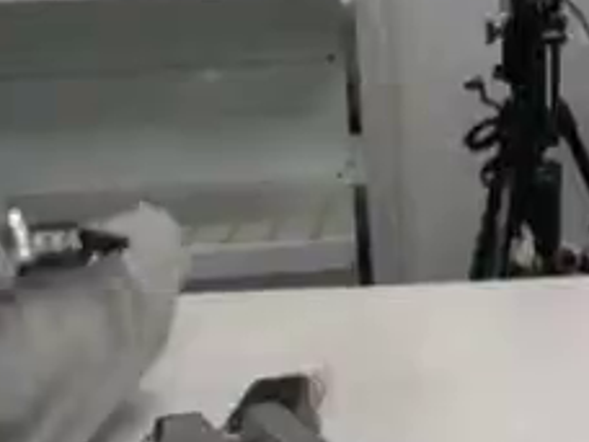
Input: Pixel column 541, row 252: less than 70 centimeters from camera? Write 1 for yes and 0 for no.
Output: 0
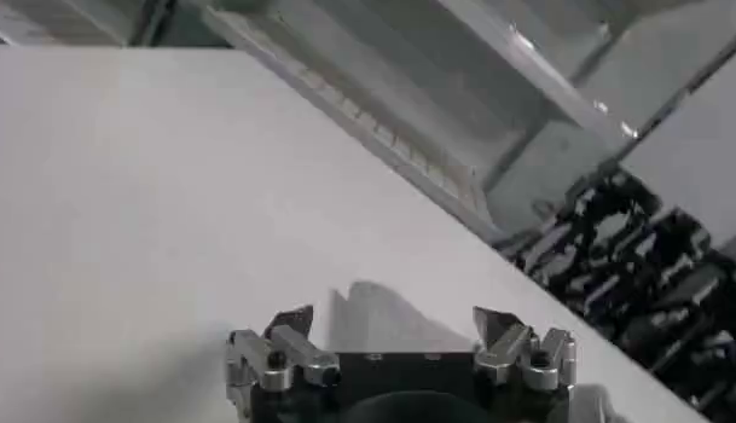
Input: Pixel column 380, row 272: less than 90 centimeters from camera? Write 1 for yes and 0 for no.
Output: 1
